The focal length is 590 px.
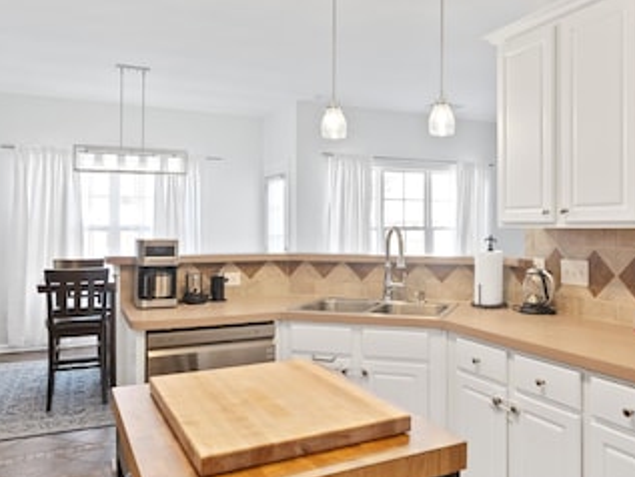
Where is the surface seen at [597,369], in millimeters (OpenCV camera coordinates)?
(919, 428, 1848)

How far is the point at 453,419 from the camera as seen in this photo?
262cm

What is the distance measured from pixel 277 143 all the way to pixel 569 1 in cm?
477

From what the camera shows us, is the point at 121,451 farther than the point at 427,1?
No

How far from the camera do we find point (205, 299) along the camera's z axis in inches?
138

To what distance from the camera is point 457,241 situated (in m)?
7.15

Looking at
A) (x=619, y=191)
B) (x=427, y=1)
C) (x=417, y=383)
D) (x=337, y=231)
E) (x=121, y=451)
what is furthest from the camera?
(x=337, y=231)

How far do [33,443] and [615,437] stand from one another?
3358 millimetres

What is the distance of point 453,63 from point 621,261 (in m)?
2.83

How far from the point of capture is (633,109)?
208 centimetres

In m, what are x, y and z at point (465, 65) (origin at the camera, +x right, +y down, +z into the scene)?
(1.27, -1.47, 4.86)

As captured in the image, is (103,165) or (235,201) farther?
(235,201)

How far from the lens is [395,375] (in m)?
2.79

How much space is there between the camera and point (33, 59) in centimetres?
499

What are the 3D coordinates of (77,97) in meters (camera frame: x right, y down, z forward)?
(-2.45, -1.47, 6.38)

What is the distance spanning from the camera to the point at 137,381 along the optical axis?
2919 mm

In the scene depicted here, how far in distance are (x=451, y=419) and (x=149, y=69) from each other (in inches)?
157

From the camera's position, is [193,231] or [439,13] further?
[193,231]

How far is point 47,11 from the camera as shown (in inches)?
152

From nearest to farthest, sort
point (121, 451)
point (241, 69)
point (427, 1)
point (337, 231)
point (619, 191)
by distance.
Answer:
point (121, 451) → point (619, 191) → point (427, 1) → point (241, 69) → point (337, 231)

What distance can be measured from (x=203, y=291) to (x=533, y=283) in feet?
6.28

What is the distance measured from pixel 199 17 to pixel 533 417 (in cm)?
315

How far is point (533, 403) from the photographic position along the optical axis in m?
2.13
